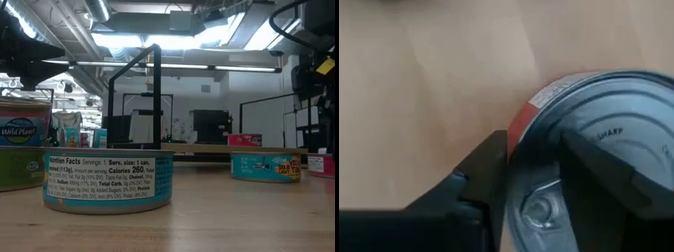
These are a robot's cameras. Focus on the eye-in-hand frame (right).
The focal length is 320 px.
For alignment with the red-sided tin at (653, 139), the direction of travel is right.
